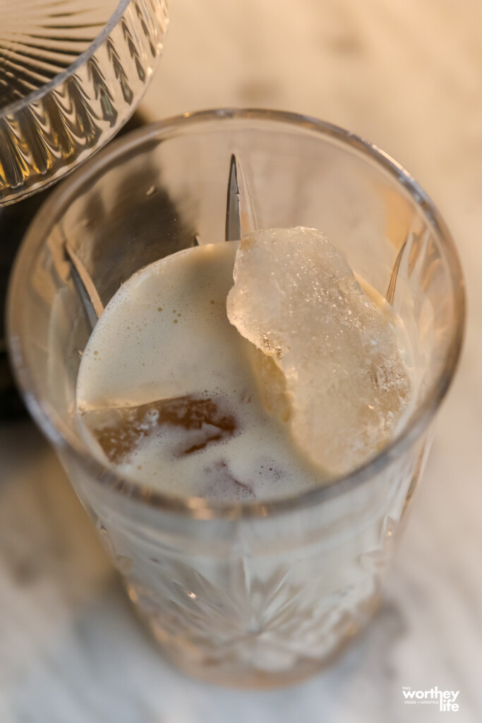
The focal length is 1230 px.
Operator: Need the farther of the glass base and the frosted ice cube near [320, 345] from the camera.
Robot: the glass base
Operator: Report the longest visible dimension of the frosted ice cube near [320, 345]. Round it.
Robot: 5 cm
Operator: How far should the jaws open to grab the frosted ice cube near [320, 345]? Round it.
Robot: 3 cm
